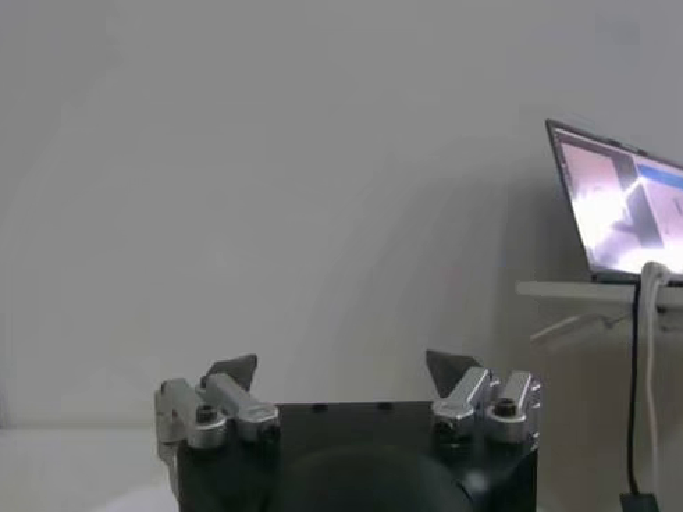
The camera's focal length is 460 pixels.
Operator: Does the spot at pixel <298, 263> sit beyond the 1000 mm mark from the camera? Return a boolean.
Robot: false
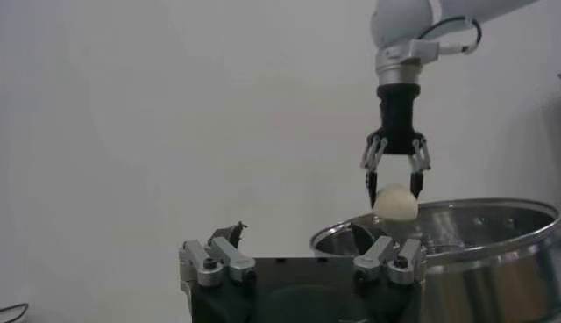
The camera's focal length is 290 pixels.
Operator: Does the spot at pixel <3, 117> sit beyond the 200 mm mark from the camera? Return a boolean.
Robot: true
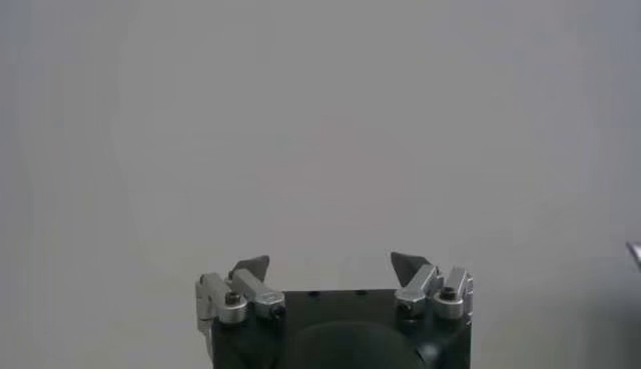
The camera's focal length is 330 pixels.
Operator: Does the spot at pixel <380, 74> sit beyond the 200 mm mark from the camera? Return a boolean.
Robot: true
